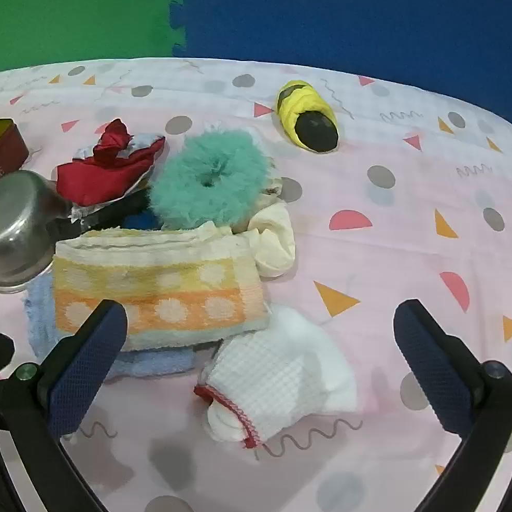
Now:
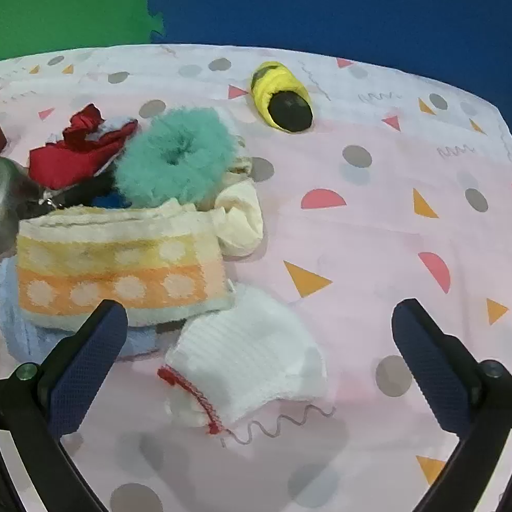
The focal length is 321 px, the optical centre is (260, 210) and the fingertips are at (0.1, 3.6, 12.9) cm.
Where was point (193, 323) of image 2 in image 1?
[230, 343]
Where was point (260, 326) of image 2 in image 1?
[294, 345]
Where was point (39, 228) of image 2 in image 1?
[77, 250]
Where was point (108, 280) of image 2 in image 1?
[149, 302]
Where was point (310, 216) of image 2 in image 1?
[338, 237]
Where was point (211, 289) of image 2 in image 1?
[250, 311]
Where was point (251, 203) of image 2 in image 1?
[284, 225]
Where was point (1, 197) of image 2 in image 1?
[28, 212]
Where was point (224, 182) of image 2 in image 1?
[257, 204]
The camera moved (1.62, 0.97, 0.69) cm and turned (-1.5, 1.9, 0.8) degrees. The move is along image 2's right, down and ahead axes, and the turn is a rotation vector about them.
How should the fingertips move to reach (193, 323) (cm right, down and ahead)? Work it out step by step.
Match in image 1: (230, 343)
Lens distortion: too large to triangulate
Depth by eye ≈ 17.5 cm
Right of the camera ≈ -3.9 cm
Down from the camera ≈ 6.5 cm
From the fingertips = (right, down, depth) − fingertips = (-3.9, 6.5, 17.5) − (0.1, 3.6, 12.9) = (-4.0, 2.9, 4.6) cm
Would closing now pinch that exact spot? no
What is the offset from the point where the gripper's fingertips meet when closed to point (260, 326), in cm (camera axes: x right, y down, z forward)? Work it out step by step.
Match in image 1: (294, 345)
Lens distortion: too large to triangulate
Depth by eye ≈ 17.7 cm
Right of the camera ≈ 0.0 cm
Down from the camera ≈ 6.8 cm
From the fingertips = (right, down, depth) − fingertips = (0.0, 6.8, 17.7) − (0.1, 3.6, 12.9) = (-0.1, 3.2, 4.8) cm
Would closing now pinch that exact spot? no
